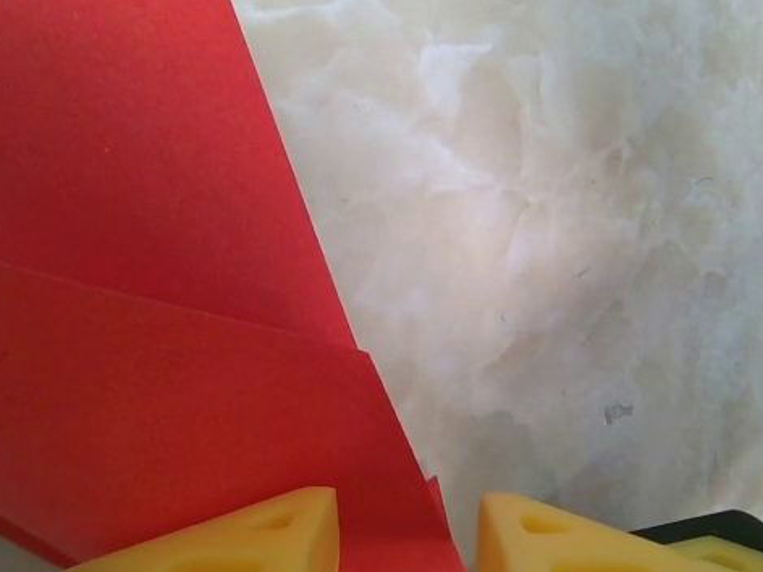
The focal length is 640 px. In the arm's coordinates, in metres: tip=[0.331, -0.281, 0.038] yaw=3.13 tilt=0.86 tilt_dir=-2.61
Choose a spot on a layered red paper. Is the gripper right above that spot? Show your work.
Layered red paper: at (130, 362)
Where the gripper would land: (381, 507)
Error right in the image ≈ -0.035 m
Error up in the image ≈ 0.026 m
Image right, in the arm's axes = (cos(yaw), sin(yaw)) = (cos(3.13), sin(3.13)) = (-1.000, 0.012)
Image up, in the arm's axes = (-sin(yaw), cos(yaw)) = (-0.012, -1.000)
Move = error right × image right + error up × image up = -0.035 × (-1.000, 0.012) + 0.026 × (-0.012, -1.000) = (0.035, -0.026) m
Target = tip + move = (0.331, -0.281) + (0.035, -0.026) = (0.366, -0.307) m
Distance to move = √(0.035² + (-0.026)²) = 0.044 m
Lined up (within 0.02 m)? 0.044 ≥ 0.02, so no
